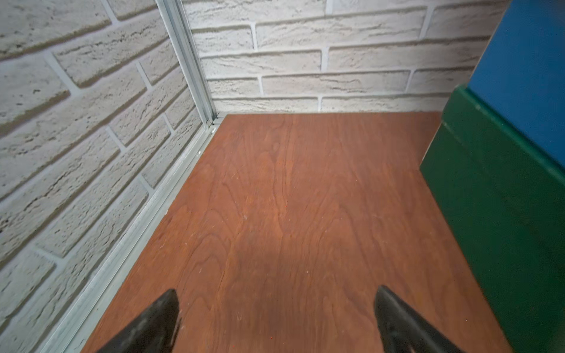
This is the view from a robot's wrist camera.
Operator: Estimate the camera's range to the green box at x=497, y=213. Use inches.
Robot: The depth is 7.4 inches.
Operator: How far into the scene is the point at x=248, y=141, counting from the camera (inches)?
Robot: Roughly 16.3 inches.
Operator: Relative to the camera, is the point at x=365, y=338 nearer than the point at x=78, y=225?
Robot: Yep.
Operator: i need the depth for the point at x=118, y=200
Use inches.
Robot: 12.4 inches, roughly.
Operator: The point at x=469, y=94 nearer to the lens than the point at x=114, y=229?
Robot: Yep.
Operator: Camera-to-point at x=214, y=334 range (inches)?
Robot: Approximately 7.7 inches.
Operator: How much is the distance from the point at x=114, y=229 to the green box at x=497, y=213 (inches)?
Robot: roughly 19.0 inches
Operator: what's the real distance the point at x=214, y=334 to the point at x=469, y=94
Use inches.
Robot: Just about 14.2 inches.
